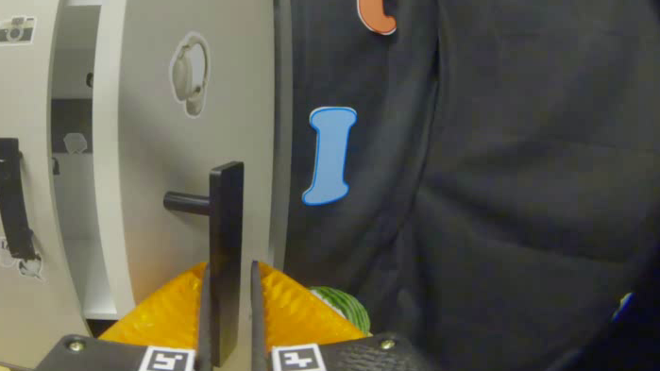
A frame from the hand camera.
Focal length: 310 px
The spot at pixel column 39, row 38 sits 16 centimetres from the camera.
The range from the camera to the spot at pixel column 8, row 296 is 19 centimetres.
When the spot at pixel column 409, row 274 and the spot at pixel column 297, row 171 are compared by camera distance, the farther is the spot at pixel column 409, row 274.
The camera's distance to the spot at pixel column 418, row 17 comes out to 89 centimetres.
